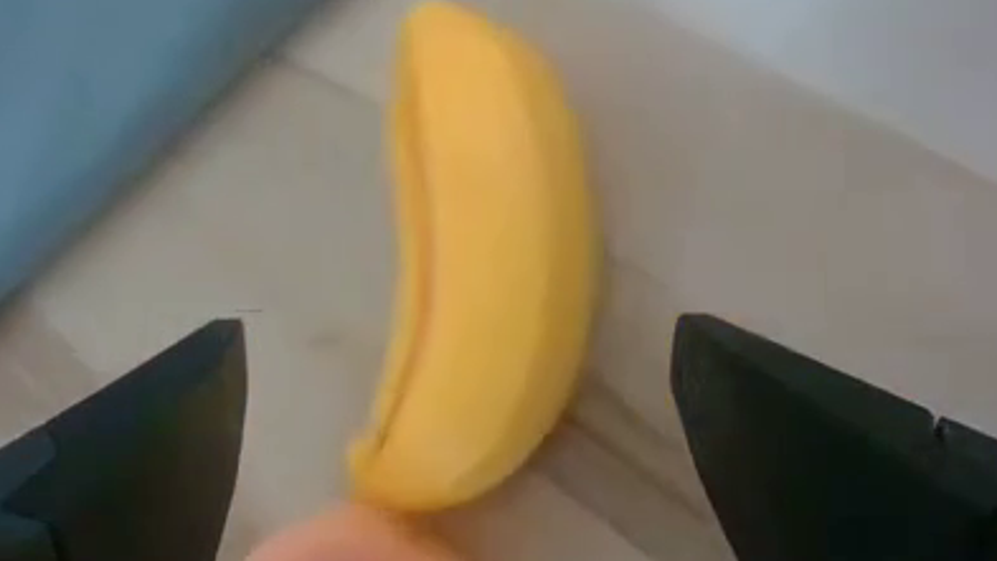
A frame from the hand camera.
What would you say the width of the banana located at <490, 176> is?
3.4 centimeters.
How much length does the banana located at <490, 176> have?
8.3 centimeters.
